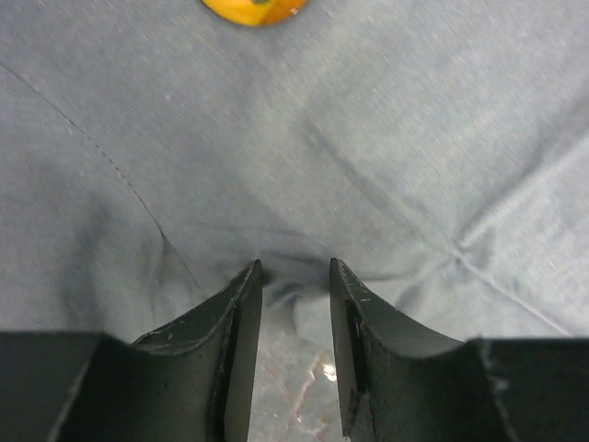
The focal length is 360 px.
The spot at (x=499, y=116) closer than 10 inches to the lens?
Yes
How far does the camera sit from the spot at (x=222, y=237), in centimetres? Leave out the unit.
15.0
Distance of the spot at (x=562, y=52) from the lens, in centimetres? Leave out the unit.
13.4
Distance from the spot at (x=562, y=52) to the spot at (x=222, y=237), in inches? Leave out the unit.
5.9
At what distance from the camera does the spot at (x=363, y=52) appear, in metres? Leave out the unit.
0.126
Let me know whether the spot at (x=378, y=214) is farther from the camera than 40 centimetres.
No
